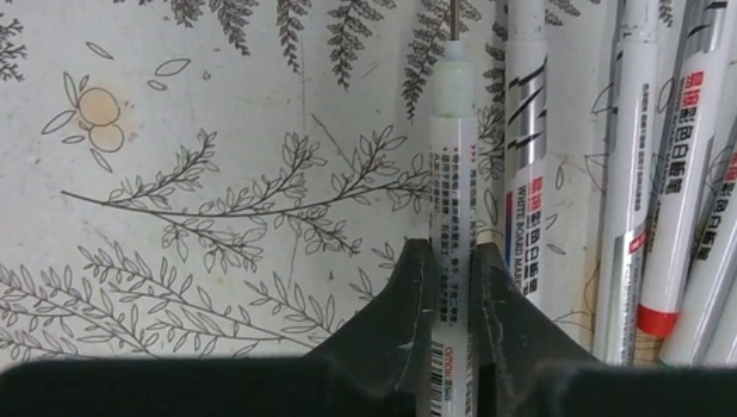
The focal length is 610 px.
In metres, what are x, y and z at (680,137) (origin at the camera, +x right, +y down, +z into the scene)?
(0.075, -0.017, 0.136)

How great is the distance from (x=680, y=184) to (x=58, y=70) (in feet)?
0.512

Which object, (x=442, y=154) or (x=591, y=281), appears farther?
(x=591, y=281)

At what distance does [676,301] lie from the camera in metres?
0.146

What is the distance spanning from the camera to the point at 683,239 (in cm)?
14.1

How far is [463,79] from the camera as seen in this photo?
5.17 inches

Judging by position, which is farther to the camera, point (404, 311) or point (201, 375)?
point (404, 311)

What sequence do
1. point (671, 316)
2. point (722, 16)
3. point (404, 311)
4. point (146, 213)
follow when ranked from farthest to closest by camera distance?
point (146, 213), point (671, 316), point (722, 16), point (404, 311)

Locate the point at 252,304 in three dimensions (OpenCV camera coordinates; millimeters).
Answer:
(-30, 26, 172)

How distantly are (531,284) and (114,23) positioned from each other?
0.398 feet

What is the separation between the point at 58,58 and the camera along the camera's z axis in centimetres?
16.0

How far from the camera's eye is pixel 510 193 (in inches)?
5.74

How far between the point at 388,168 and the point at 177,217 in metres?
0.057

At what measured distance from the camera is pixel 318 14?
0.148 meters

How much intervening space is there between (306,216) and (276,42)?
45mm

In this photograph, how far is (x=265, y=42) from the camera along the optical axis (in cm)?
15.2

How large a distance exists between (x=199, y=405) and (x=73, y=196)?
15.1cm

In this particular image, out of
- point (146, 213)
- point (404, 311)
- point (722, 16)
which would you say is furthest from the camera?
point (146, 213)

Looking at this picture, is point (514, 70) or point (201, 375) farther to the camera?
point (514, 70)

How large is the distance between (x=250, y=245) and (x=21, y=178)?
0.061 m

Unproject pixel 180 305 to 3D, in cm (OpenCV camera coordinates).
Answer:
(-5.0, 2.6, 17.5)

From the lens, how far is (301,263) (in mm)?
167

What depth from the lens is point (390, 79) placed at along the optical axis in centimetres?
15.0
